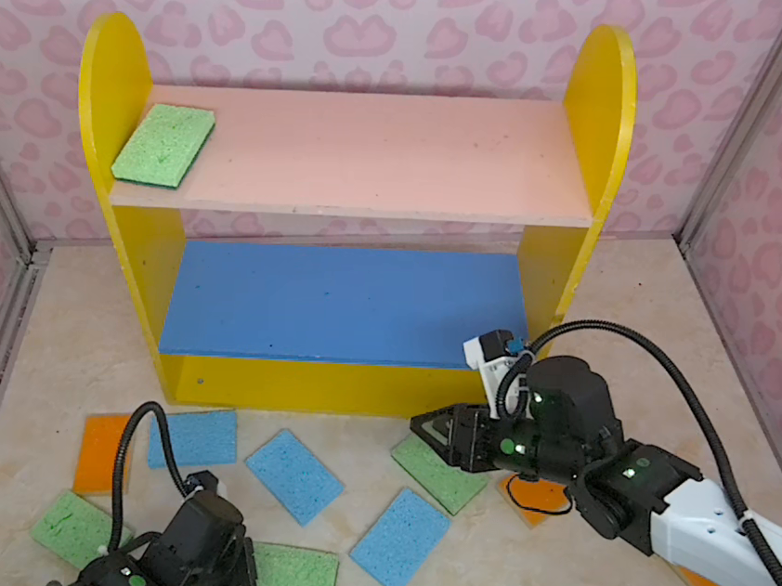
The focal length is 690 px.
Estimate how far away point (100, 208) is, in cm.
72.3
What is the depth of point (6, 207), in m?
1.175
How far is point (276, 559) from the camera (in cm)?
85.7
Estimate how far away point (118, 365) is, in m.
1.071
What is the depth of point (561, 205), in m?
0.701
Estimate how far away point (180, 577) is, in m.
0.650
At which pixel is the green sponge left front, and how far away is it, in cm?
(165, 146), 72.7 cm
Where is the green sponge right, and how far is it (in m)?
(450, 488), 0.916 m
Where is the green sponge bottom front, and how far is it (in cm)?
(290, 578), 84.4 cm
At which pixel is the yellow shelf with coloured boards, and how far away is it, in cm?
(246, 118), 103.4 cm
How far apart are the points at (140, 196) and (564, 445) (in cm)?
48.3
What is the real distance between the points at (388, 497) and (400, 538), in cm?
6.2
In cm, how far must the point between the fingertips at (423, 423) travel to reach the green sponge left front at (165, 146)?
41.9
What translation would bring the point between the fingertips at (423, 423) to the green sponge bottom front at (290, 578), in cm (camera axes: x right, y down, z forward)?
-15.5, 19.6, 4.2
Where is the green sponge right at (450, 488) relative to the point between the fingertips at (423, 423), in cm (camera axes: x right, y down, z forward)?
5.4, 10.6, 11.5
